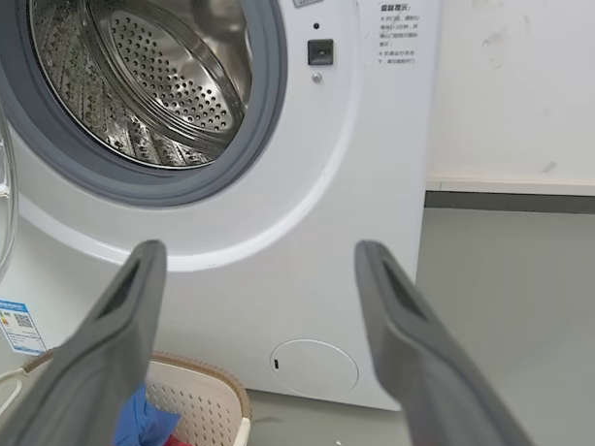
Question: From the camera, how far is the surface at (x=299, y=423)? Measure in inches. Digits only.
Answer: 26.0

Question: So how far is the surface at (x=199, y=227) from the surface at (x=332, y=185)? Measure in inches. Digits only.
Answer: 6.8

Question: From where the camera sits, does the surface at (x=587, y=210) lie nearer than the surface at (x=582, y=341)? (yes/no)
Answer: no

